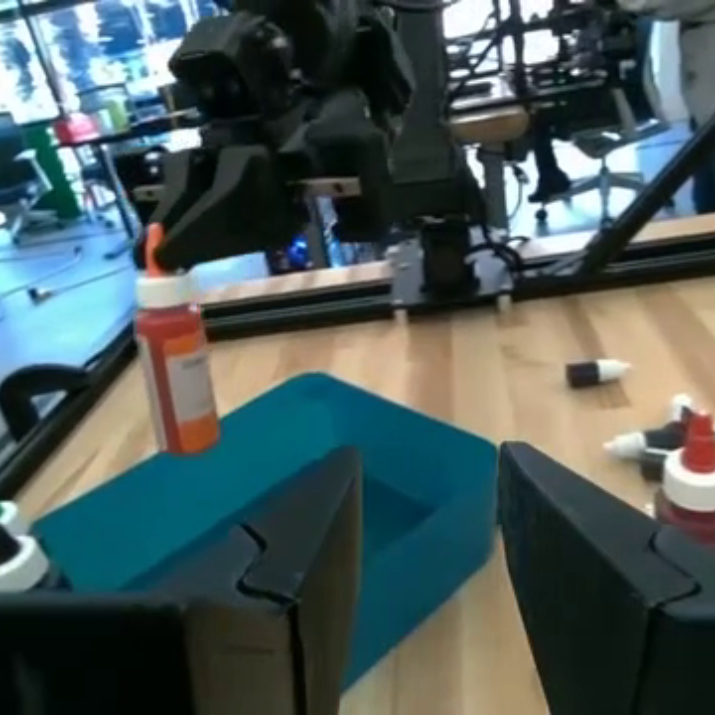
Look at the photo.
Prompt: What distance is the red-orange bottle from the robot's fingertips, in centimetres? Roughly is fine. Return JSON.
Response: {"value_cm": 25}

